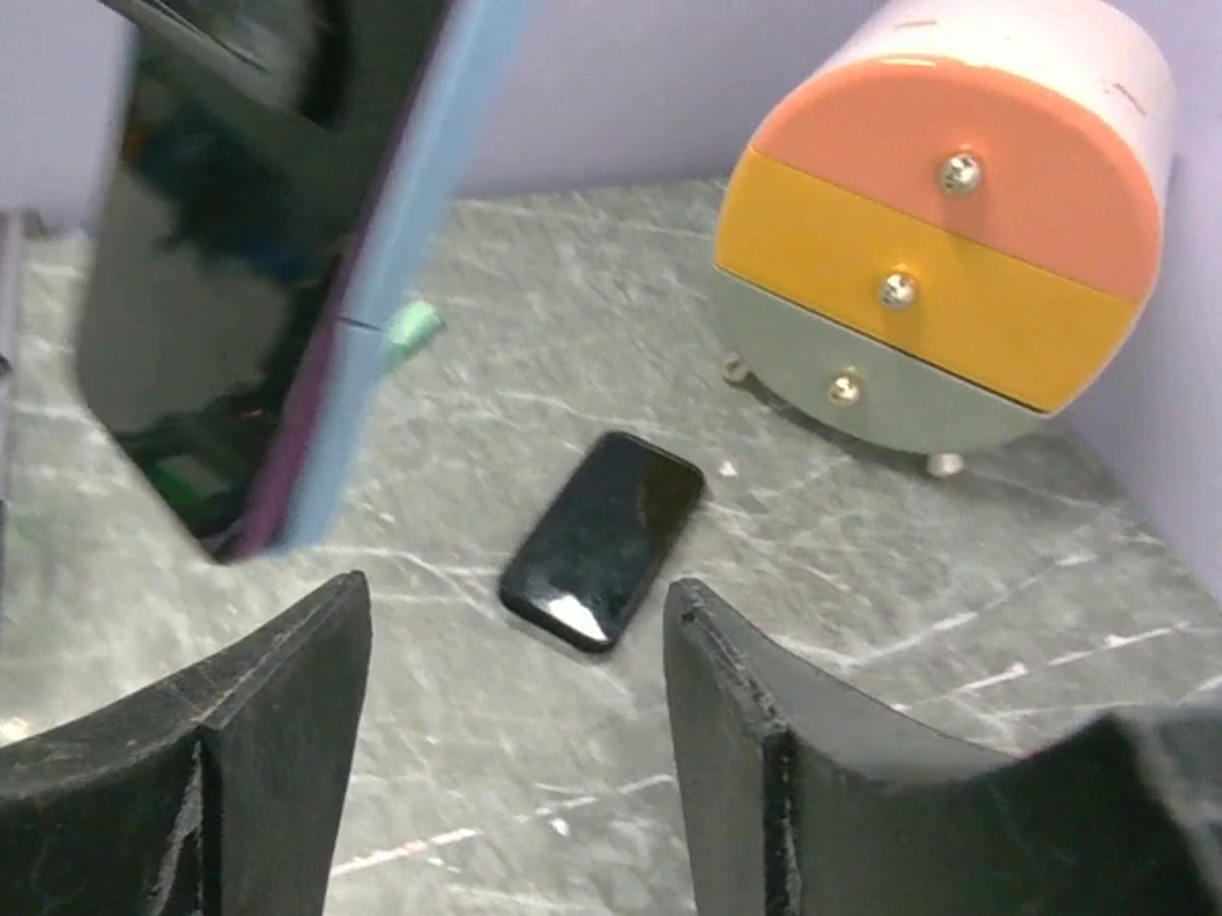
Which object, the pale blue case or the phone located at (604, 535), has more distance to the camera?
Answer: The phone, it's more distant.
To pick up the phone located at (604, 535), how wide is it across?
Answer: 7.5 centimeters
